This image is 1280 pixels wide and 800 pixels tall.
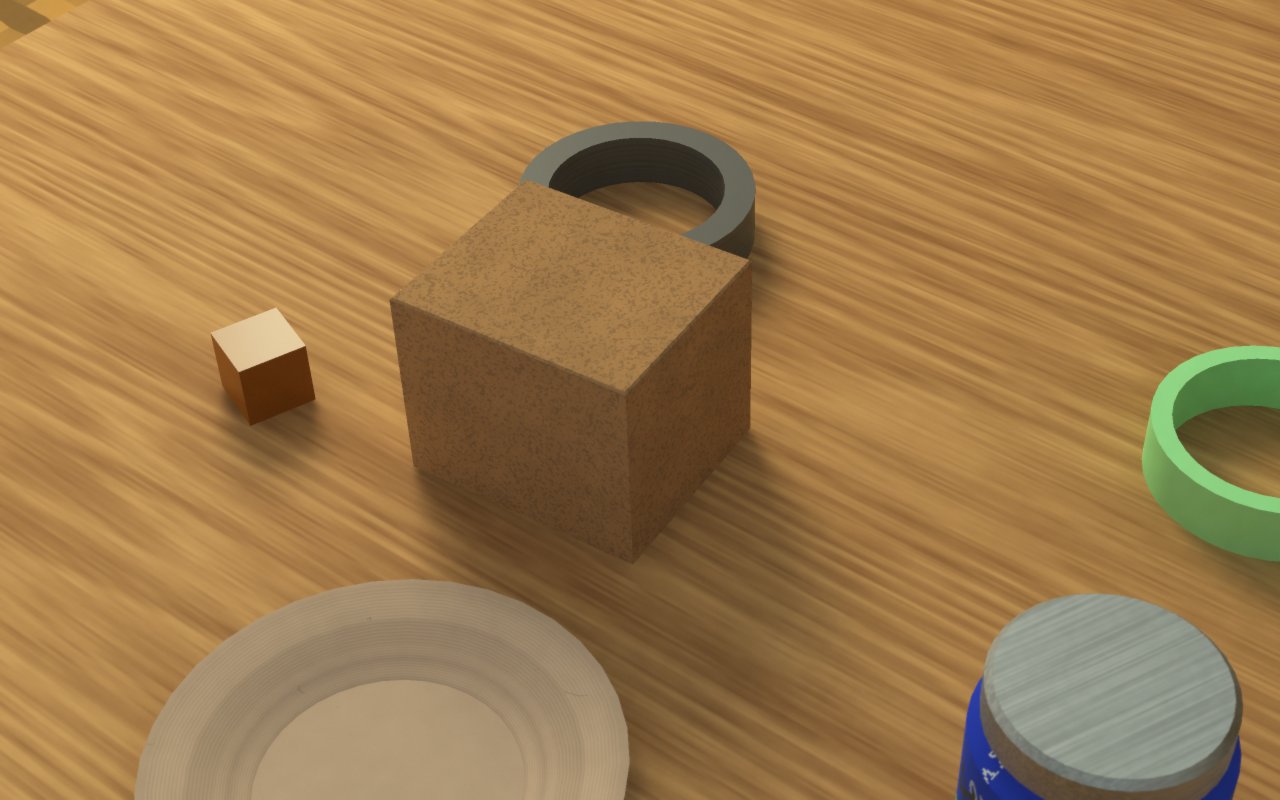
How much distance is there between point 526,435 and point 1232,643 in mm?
255

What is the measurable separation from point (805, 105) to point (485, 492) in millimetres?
293

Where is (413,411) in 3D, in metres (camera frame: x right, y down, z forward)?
(-0.084, 0.004, 0.732)

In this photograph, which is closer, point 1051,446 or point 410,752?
point 410,752

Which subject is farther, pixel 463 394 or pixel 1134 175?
pixel 1134 175

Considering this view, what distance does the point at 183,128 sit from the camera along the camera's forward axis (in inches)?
36.65

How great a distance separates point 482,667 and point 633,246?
0.16 m

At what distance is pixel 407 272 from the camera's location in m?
0.84

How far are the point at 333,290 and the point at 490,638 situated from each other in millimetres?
222

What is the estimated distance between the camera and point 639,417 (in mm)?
673

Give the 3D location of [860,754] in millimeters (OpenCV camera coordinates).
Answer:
(72, 116, 647)

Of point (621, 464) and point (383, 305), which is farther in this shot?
point (383, 305)

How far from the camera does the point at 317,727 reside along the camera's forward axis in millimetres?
657

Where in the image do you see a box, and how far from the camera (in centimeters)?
(576, 366), 66.8 centimeters

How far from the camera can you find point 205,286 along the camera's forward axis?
841mm

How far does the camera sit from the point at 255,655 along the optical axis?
668 millimetres

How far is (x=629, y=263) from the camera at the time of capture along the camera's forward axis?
2.327ft

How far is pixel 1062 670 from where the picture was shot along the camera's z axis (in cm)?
47.6
